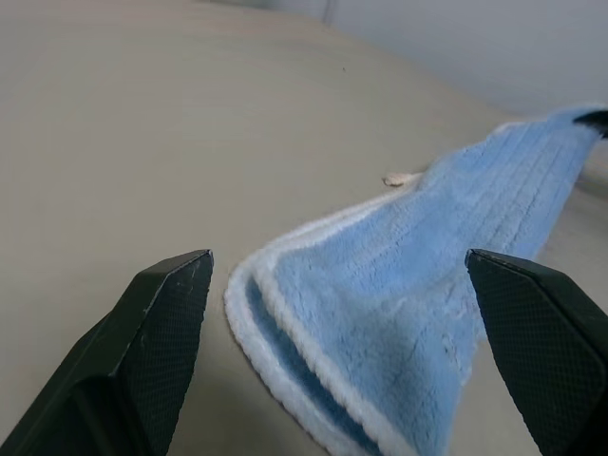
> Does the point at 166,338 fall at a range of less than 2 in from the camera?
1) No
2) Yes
1
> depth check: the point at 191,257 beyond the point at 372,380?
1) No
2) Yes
1
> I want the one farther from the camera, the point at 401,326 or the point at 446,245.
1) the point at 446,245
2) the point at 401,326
1
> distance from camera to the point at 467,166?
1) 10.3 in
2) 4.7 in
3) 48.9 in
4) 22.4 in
1
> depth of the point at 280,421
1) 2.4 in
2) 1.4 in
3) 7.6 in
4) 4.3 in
4
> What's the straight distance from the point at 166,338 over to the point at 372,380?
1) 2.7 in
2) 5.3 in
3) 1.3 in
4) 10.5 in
1
